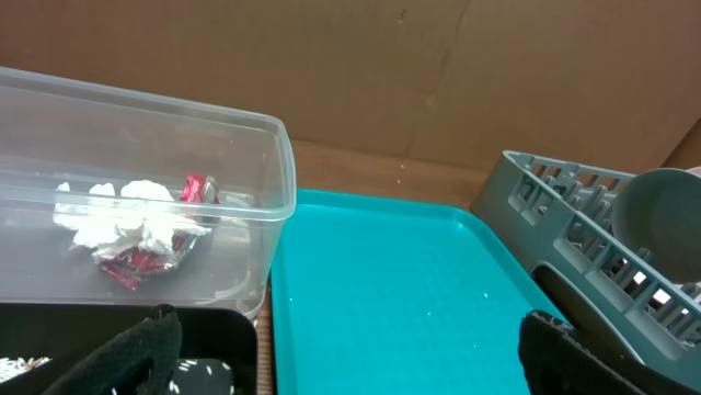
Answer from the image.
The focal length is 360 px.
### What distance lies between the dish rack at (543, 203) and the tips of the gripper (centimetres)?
43.4 cm.

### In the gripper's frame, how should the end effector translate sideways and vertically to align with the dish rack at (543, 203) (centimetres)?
The sideways and vertical offset from the gripper's axis to the dish rack at (543, 203) is 24.6 cm to the right and 13.2 cm down.

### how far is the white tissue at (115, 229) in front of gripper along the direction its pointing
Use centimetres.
Looks like 11.7 cm.

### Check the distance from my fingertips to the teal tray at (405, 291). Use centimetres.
My estimate: 27.8 cm.

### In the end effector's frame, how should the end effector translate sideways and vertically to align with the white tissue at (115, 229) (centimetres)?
The gripper should go 14.6 cm to the left and 4.2 cm down.

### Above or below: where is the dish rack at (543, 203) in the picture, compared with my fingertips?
In the picture, the dish rack at (543, 203) is above the fingertips.

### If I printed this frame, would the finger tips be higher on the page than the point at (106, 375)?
Yes.

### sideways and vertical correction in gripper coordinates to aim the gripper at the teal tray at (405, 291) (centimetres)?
Aligning the claw with the teal tray at (405, 291) in the gripper frame takes 5.6 cm to the right and 17.1 cm down.

